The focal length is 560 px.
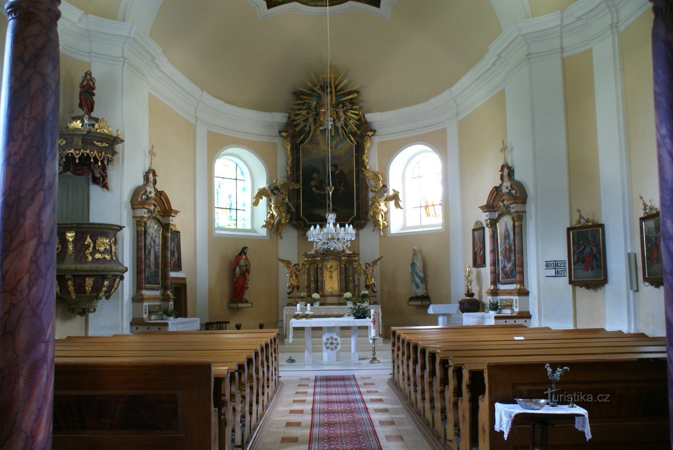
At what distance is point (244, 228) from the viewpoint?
52.7 feet

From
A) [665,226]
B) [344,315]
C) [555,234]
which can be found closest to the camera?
[665,226]

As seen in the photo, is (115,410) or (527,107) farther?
(527,107)

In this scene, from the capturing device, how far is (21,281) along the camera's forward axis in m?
3.33

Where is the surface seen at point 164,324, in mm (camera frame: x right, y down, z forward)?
(-3241, 1870, 10531)

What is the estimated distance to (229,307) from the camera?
587 inches

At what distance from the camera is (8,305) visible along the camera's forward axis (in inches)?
130

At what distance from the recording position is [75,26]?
9.76 meters

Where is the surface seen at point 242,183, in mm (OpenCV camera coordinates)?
(-2767, -1223, 16422)

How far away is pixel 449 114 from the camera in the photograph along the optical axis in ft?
49.5

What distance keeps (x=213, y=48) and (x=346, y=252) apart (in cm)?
631

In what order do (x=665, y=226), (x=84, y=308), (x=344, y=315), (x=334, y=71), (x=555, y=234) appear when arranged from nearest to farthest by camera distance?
1. (x=665, y=226)
2. (x=84, y=308)
3. (x=555, y=234)
4. (x=344, y=315)
5. (x=334, y=71)

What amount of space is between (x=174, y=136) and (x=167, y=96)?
95 centimetres

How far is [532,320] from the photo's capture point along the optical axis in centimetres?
1097

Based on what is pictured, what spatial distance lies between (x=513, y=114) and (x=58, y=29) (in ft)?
28.9

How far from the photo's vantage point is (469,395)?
4.59 m

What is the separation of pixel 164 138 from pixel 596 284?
9.37 meters

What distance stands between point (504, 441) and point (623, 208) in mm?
6656

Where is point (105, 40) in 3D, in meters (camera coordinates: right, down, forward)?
(-4.24, -3.38, 10.23)

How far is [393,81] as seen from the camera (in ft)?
51.4

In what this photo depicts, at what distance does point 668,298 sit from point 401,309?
12140mm

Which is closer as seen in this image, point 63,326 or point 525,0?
point 63,326

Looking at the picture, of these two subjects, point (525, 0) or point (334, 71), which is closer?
point (525, 0)
